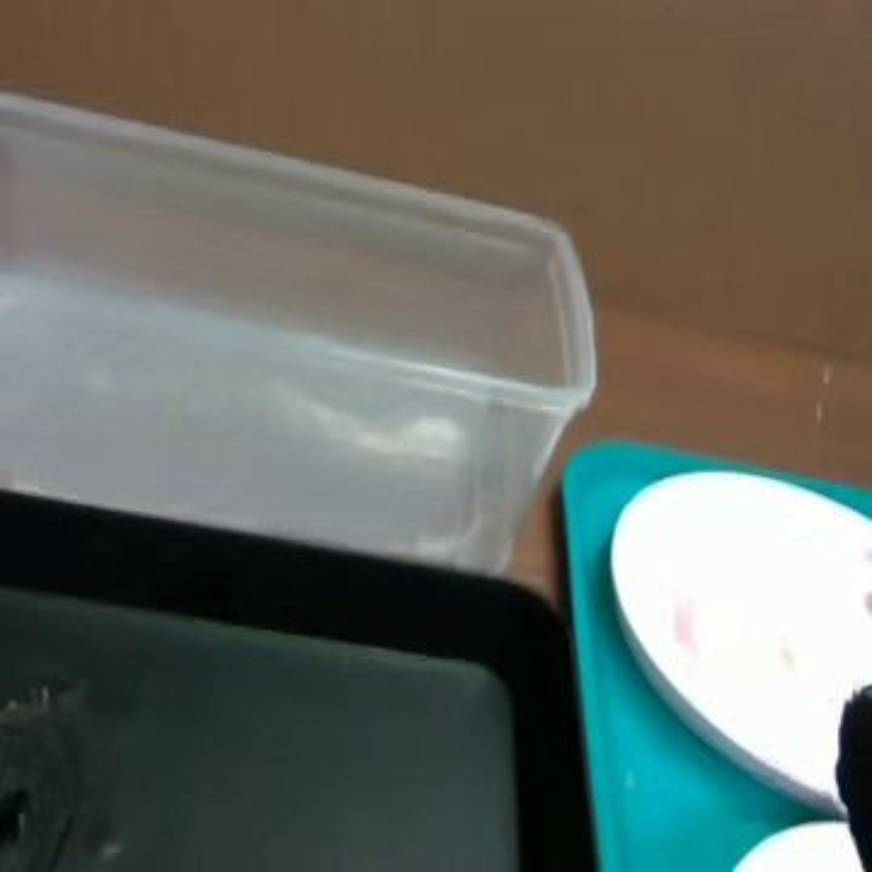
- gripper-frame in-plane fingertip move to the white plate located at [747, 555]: right 5.4 inches, down 6.0 inches
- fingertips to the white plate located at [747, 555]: 12.8 inches
